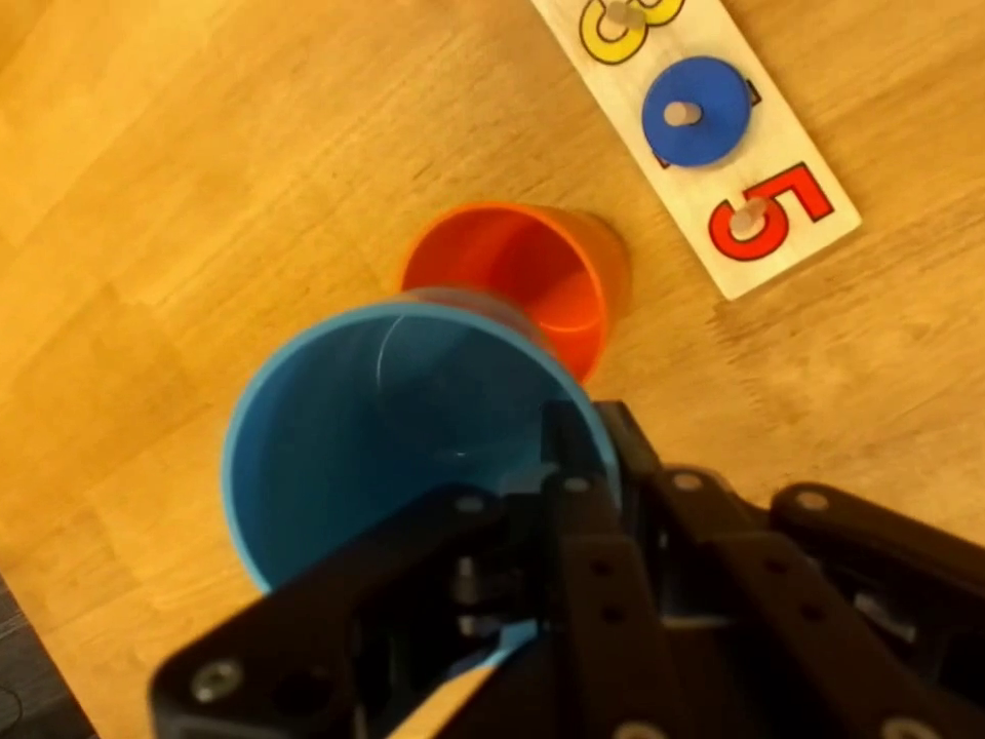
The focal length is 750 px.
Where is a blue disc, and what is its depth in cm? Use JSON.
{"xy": [702, 80], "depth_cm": 26.7}
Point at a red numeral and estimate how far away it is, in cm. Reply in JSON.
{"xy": [793, 181], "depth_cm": 27.3}
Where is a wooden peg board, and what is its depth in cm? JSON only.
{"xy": [620, 52], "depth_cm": 28.5}
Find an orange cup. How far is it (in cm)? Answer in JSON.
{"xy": [538, 255], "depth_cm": 31.5}
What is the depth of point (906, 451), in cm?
29.4
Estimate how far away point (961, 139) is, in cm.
25.8
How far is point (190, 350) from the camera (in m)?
0.442
